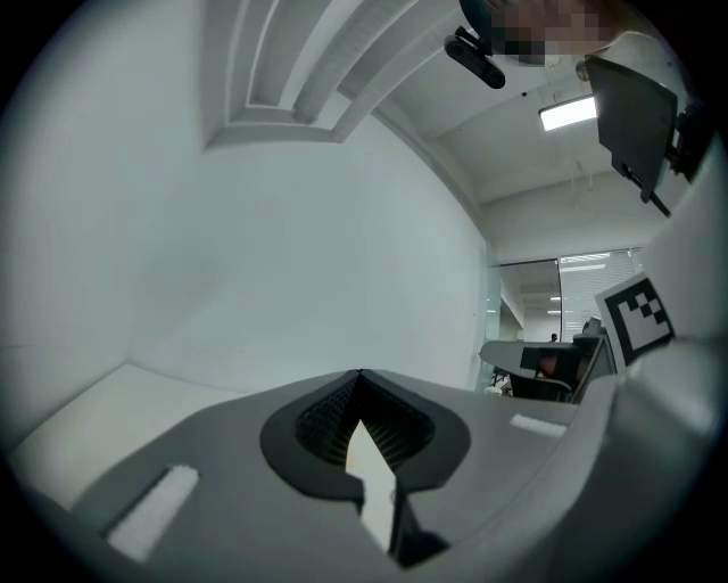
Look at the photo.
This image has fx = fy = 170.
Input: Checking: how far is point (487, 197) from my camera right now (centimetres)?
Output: 232.9
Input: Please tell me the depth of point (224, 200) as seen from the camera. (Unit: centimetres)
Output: 47.6
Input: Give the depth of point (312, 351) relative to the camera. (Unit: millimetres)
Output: 660
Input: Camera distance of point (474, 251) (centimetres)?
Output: 170.0
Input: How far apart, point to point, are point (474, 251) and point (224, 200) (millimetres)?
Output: 2133
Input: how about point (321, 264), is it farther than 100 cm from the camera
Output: no
